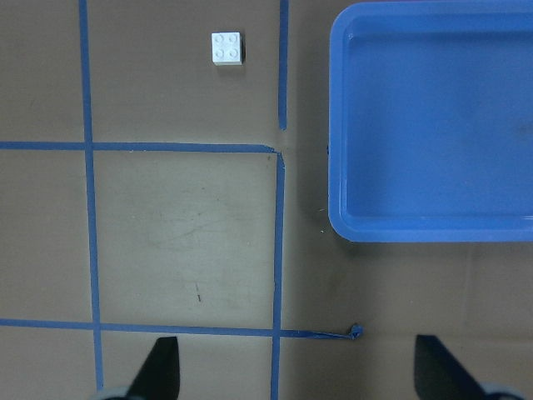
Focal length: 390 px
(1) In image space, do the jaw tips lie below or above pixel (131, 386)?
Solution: In the 2D image, the jaw tips are above pixel (131, 386).
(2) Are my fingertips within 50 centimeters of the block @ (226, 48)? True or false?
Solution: True.
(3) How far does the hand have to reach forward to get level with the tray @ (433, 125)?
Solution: Estimated 31.1 centimeters.
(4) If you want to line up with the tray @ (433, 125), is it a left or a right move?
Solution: Right, that's it.
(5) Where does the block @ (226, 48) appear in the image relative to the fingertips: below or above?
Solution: The block @ (226, 48) appears above the fingertips in the image.
